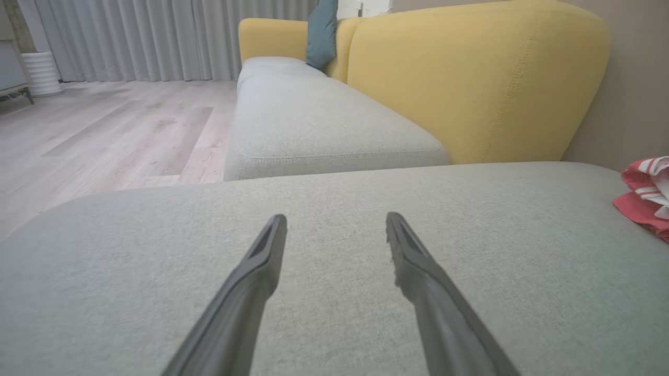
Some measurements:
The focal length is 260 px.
### If you stretched a string from point (101, 176) straight to the yellow backrest located at (470, 78), how long would it be in cm?
142.4 centimetres

### Given 30 centimetres, is the yellow backrest located at (470, 78) nearer the camera than that? Reply YES or NO.
NO

### How far from the camera would you say point (67, 49) is in cm?
259.2 centimetres

### Of point (101, 176) and point (599, 334), is the latter farther from the camera? Reply YES or NO.
NO

### Tell me the distance from the viewpoint to point (473, 120). Give it in cm.
63.2 centimetres

